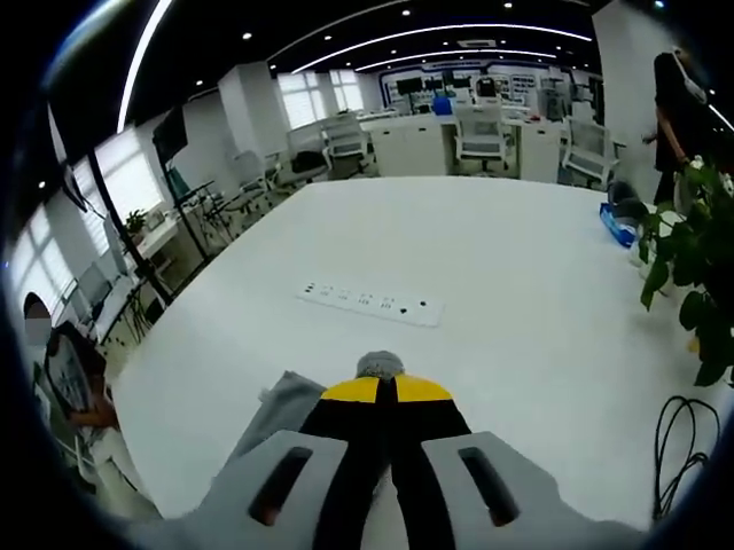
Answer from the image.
The table near 505,287 has a depth from the camera of 377 millimeters.
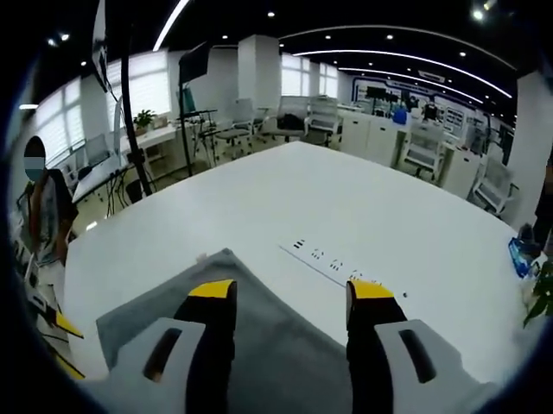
The point at 307,157 has a depth from the camera of 767 millimeters.
